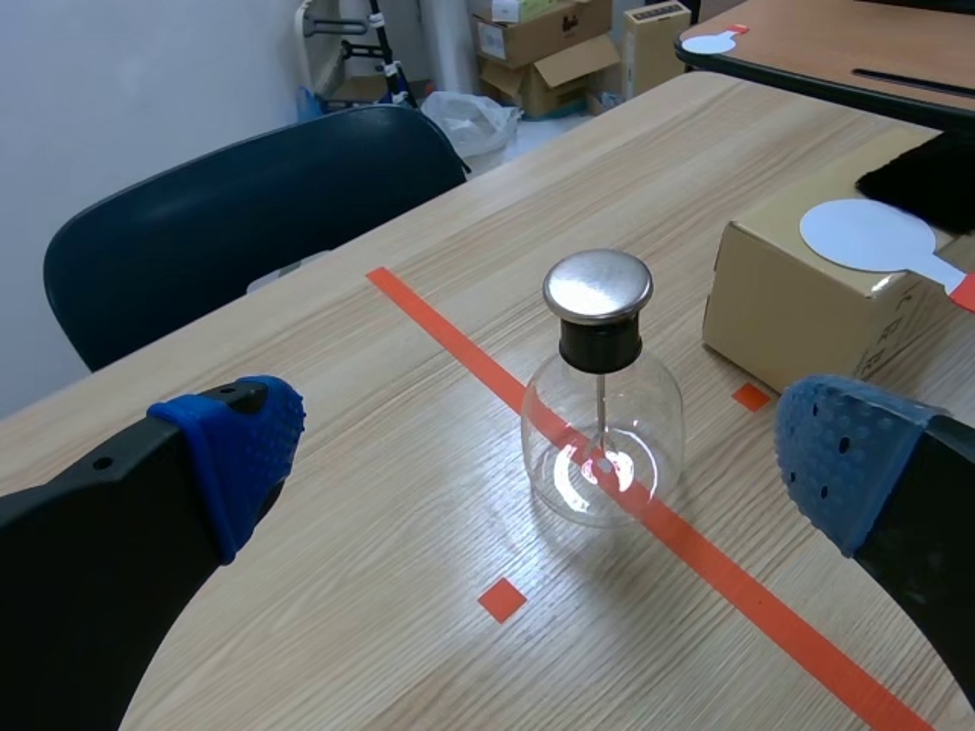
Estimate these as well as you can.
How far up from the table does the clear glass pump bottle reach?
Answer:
approx. 15.3 centimetres
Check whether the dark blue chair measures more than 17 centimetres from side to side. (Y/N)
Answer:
N
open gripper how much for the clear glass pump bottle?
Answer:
approx. 8.1 centimetres
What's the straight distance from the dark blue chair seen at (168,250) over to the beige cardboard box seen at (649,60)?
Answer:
approx. 172.1 centimetres
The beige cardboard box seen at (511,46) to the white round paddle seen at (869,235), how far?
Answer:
approx. 200.7 centimetres
